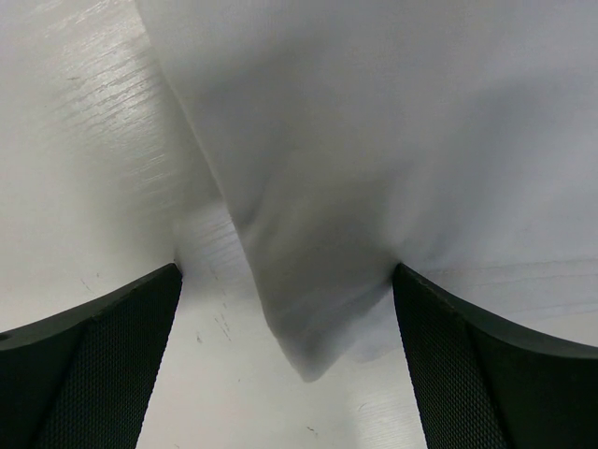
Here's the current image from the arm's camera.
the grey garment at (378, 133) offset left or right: Right by 1.2 inches
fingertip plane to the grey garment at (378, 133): 0.7 inches
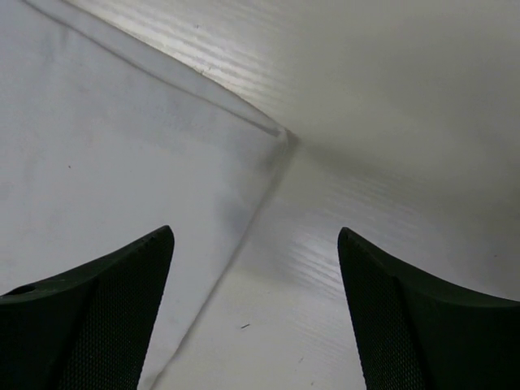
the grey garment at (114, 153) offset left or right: Left by 3.4 inches
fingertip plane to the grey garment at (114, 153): 2.3 inches
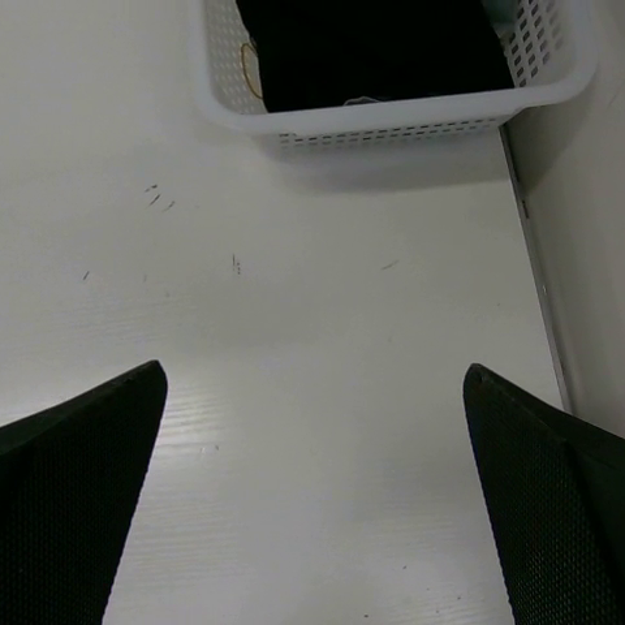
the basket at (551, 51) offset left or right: Right by 6.3 inches
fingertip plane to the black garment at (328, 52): 12.3 inches
